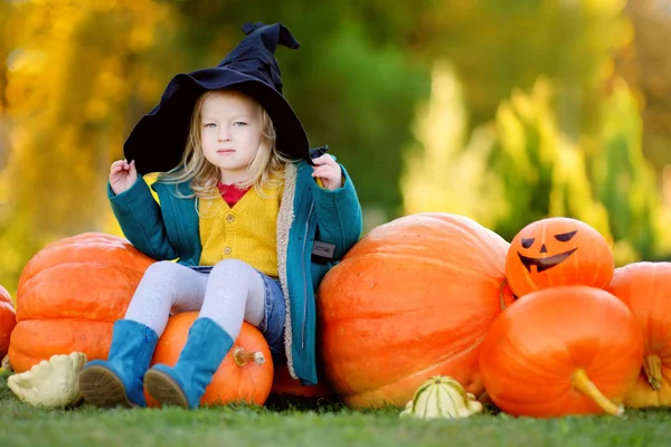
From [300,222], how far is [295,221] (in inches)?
0.8

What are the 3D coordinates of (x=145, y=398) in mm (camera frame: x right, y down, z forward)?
(-616, 568, 2588)

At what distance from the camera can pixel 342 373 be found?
3.02 metres

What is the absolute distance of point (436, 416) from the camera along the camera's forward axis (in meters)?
2.46

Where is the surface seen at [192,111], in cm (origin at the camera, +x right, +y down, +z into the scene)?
(-59, -47, 330)

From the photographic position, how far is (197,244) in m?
3.31

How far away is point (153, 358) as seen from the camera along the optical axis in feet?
9.04

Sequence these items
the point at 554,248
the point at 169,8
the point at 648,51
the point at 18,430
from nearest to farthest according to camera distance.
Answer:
the point at 18,430 → the point at 554,248 → the point at 169,8 → the point at 648,51

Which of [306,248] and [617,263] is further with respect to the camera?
[617,263]

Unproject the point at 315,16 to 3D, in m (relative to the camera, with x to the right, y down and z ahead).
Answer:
(-0.34, -3.58, 13.74)

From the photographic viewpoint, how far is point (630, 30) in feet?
63.8

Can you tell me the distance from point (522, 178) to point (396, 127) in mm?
5289

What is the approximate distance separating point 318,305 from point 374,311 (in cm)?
29

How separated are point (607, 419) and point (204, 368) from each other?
1.23 m

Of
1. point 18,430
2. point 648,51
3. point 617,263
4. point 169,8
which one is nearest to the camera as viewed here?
point 18,430

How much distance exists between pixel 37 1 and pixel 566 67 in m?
9.76

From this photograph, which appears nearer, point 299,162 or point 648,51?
point 299,162

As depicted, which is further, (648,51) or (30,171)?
(648,51)

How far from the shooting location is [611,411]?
240 centimetres

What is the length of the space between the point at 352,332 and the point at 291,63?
430 inches

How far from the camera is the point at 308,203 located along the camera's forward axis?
3160mm

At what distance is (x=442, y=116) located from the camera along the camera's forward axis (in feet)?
31.5

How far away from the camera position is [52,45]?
1148 cm
